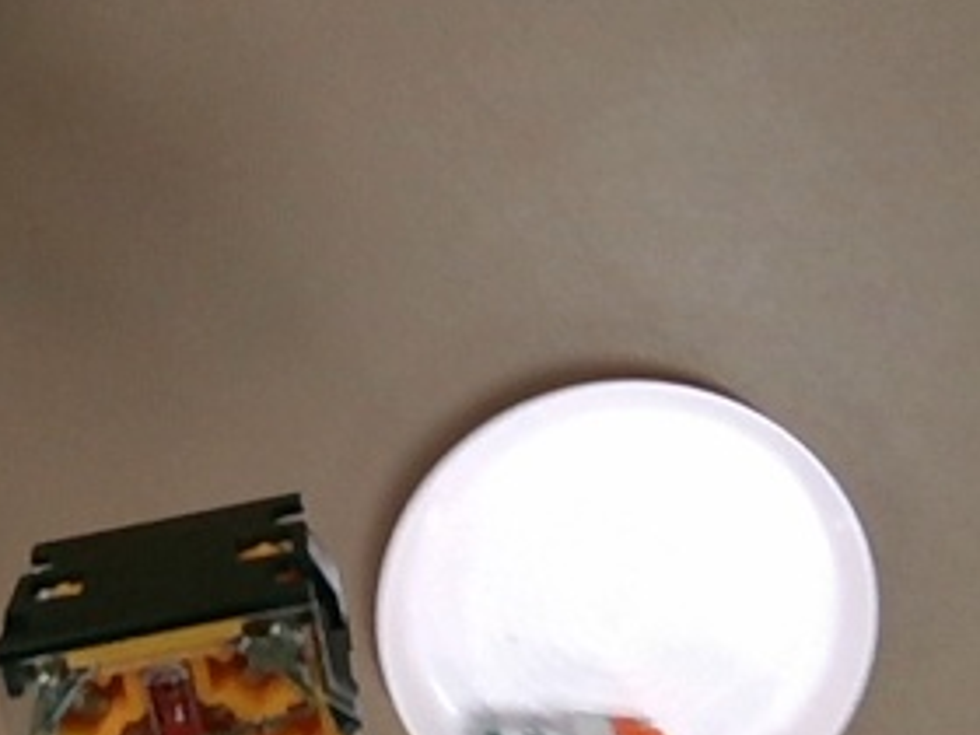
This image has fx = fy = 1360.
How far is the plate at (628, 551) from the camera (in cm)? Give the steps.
Real span ≈ 18.7 cm
Edge pixels: (414, 496), (859, 701)
Span in the image = √((859 - 414)² + (701 - 496)²) = 490 px
Depth = focal length × real span / span in the image = 1360 × 18.7 / 490 = 51.9 cm
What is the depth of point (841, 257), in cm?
49.7
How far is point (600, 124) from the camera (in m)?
0.492
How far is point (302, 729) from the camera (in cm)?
13.7
